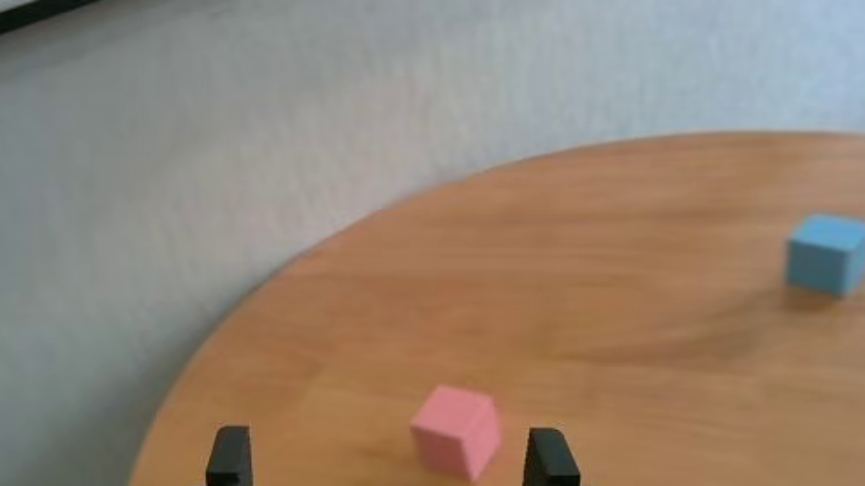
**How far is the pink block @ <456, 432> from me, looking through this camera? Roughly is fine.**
It's roughly 32 cm from the lens.

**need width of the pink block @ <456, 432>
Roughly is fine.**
Somewhere near 4 cm.

